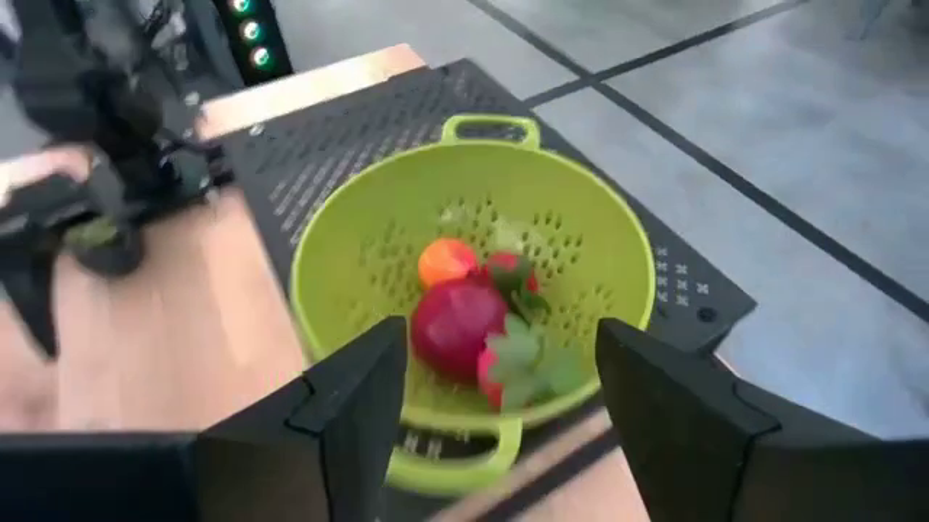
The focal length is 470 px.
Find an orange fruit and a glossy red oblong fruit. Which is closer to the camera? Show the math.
Orange fruit: at (446, 258), depth ~ 23.9 cm
Glossy red oblong fruit: at (459, 313), depth ~ 20.7 cm
Compare the depths: 20.7 < 23.9
Closer: glossy red oblong fruit
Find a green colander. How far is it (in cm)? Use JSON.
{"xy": [491, 193], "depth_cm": 26.2}
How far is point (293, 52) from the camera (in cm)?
241.0
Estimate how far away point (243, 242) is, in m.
0.504
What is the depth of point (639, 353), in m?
0.085
